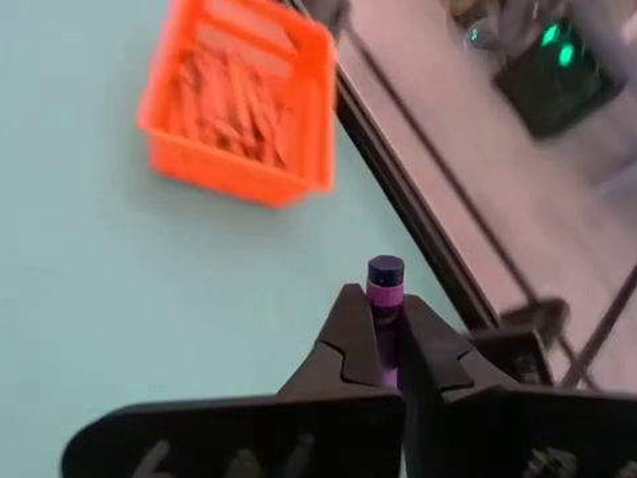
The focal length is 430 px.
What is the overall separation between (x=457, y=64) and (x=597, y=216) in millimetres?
1040

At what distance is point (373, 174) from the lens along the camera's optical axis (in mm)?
397

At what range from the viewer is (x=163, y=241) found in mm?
276

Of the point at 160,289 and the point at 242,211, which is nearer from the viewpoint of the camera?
the point at 160,289

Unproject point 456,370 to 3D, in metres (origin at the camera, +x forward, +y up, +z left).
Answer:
(0.068, -0.021, -0.022)

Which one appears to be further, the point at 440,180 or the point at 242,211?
the point at 440,180

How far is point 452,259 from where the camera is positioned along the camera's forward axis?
1.226 feet

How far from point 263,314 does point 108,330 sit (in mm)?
89

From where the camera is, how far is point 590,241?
1951 millimetres

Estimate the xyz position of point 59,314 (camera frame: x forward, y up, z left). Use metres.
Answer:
(0.228, -0.039, 0.132)

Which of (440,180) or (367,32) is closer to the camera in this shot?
(440,180)

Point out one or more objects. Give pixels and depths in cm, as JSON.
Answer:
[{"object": "purple crayon", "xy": [382, 282], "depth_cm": 9.5}]

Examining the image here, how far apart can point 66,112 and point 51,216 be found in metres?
0.077

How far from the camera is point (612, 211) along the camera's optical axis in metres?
2.198

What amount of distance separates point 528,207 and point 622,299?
1.995 ft

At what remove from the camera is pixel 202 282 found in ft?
0.896

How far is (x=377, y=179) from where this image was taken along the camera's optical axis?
397 mm

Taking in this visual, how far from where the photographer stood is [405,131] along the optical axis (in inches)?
64.61
